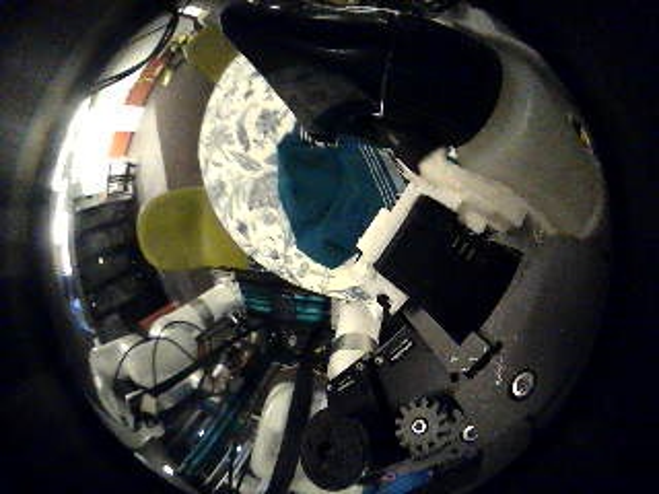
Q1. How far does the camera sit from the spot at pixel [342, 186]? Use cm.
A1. It's roughly 26.1cm from the lens.

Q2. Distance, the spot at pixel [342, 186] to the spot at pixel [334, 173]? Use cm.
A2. It comes to 2.8cm.

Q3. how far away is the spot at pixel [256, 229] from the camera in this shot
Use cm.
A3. Around 35.4cm.

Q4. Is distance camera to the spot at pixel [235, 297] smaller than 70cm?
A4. yes

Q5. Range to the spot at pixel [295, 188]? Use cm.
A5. The spot at pixel [295, 188] sits about 26.7cm away.

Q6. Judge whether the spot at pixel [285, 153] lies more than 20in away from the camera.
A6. no

